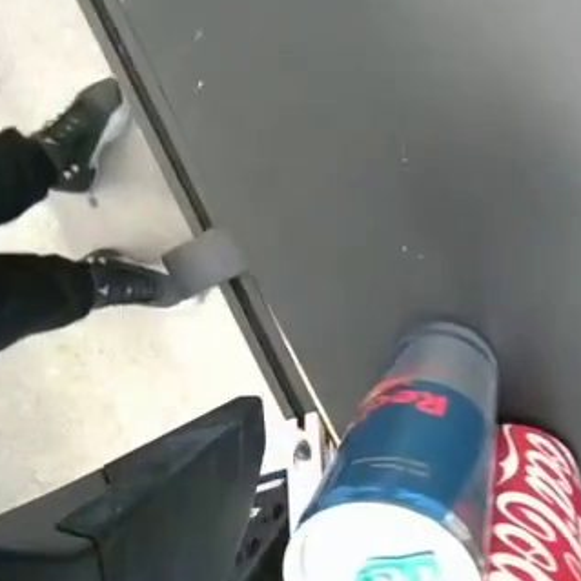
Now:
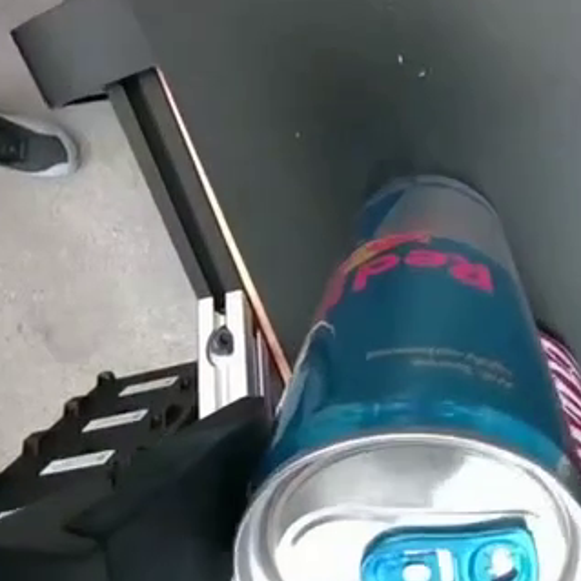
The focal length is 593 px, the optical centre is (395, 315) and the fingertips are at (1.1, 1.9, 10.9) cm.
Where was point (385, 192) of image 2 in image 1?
[407, 337]
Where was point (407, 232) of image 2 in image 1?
[401, 376]
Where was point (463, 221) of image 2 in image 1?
[445, 362]
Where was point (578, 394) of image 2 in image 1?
[554, 476]
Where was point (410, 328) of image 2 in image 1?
[381, 444]
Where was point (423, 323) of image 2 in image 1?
[390, 441]
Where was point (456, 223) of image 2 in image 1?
[438, 365]
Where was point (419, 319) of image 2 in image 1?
[388, 438]
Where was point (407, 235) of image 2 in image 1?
[400, 379]
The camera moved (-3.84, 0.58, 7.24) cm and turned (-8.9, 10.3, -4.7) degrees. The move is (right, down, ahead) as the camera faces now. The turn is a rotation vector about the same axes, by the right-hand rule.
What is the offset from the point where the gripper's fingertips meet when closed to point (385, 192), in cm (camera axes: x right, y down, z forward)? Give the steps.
In image 1: (407, 337)
Lens distortion: small
With the camera's turn undone = (407, 337) rotated by (8.9, -10.3, 4.7) degrees = (301, 241)
Disparity in x = 301 - 385 = -84 px
Pixels from centre = 301 - 395 = -94 px
Depth = (focal length * move right - pixels from centre * move ahead) / disparity = (593 * (-3.84) - (-94) * 7.24) / (-84) = (-2277.12 - (-680.56)) / (-84) = -1596.56 / (-84) = 19.0 cm
Right of the camera = (x - centre x) * depth / focal length = (385 - 395) * 19.0 / 593 = -0.3 cm
Down from the camera = (y - centre y) * depth / focal length = (192 - 315) * 19.0 / 593 = -3.9 cm
Offset = (right, down, depth) - fingertips = (-0.3, -3.9, 19.0) - (1.1, 1.9, 10.9) = (-1.4, -5.8, 8.1) cm
Between the fingers? no
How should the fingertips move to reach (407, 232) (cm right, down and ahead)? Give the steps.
In image 1: (401, 376)
Lens distortion: small
With the camera's turn undone = (401, 376) rotated by (8.9, -10.3, 4.7) degrees = (292, 280)
Disparity in x = 292 - 407 = -115 px
Pixels from centre = 292 - 395 = -103 px
Depth = (focal length * move right - pixels from centre * move ahead) / disparity = (593 * (-3.84) - (-103) * 7.24) / (-115) = (-2277.12 - (-745.72)) / (-115) = -1531.4 / (-115) = 13.3 cm
Right of the camera = (x - centre x) * depth / focal length = (407 - 395) * 13.3 / 593 = 0.3 cm
Down from the camera = (y - centre y) * depth / focal length = (232 - 315) * 13.3 / 593 = -1.9 cm
Offset = (right, down, depth) - fingertips = (0.3, -1.9, 13.3) - (1.1, 1.9, 10.9) = (-0.8, -3.8, 2.4) cm
Between the fingers? no
